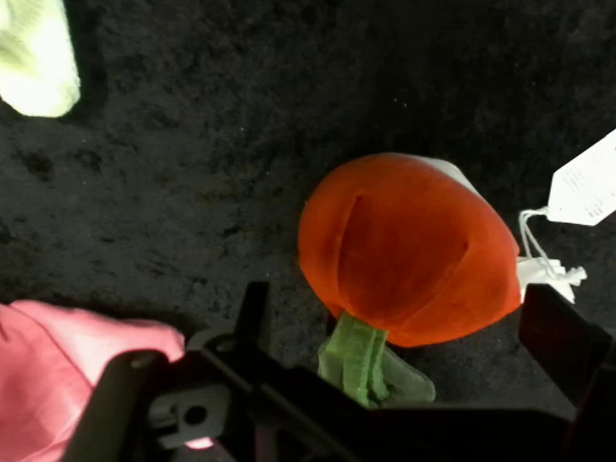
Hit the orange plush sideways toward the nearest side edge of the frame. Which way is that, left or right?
right
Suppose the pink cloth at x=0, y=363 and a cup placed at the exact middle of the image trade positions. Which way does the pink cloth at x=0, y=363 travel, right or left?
right
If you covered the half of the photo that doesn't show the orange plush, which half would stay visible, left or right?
right
